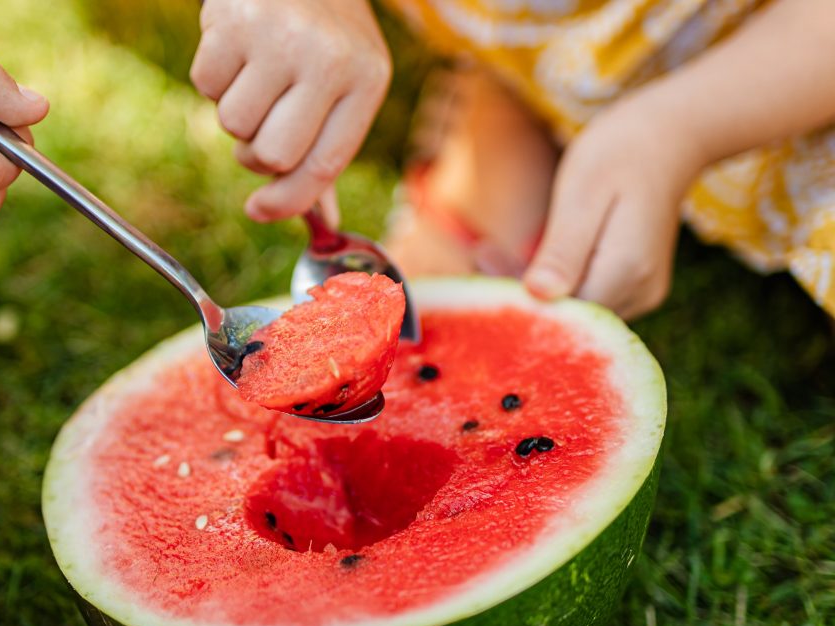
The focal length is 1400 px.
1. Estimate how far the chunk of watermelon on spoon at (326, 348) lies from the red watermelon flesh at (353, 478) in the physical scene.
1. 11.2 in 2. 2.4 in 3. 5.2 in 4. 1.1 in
2
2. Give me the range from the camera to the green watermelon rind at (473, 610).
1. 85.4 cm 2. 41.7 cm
2
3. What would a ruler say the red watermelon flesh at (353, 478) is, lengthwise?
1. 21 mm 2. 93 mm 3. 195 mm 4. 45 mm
3
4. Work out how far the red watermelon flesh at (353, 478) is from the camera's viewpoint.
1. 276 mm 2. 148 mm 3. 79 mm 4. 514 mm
4
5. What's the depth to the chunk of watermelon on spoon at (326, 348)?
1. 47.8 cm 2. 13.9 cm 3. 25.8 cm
1
